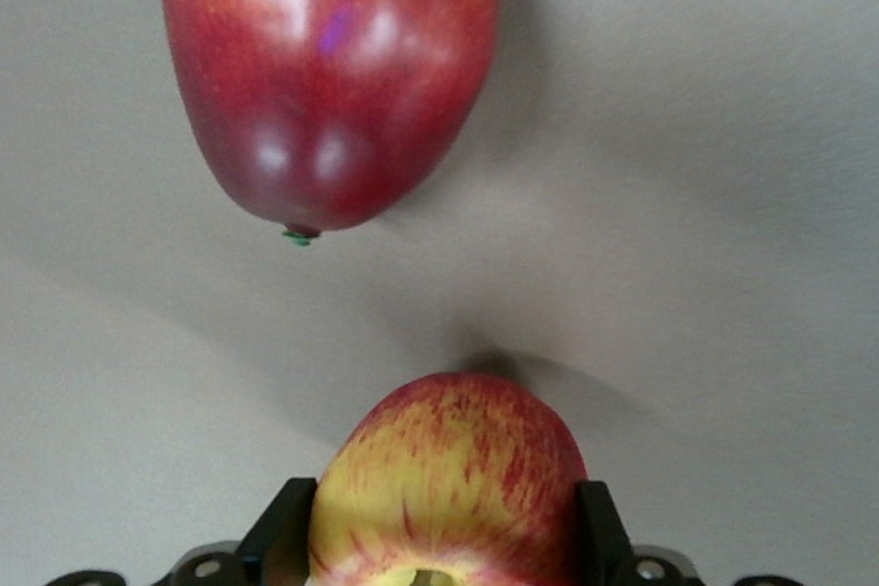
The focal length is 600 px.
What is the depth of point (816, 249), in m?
0.162
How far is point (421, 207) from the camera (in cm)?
17.9
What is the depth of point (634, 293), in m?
0.178
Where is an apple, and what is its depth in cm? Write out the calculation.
Position in the image: (444, 523)
Opposite edges: (312, 517), (576, 517)
Apparent span = 576 - 312 = 264 px
Real span ≈ 6.2 cm
Distance from the camera = focal length · real span / apparent span = 600 · 6.2 / 264 = 14.1 cm
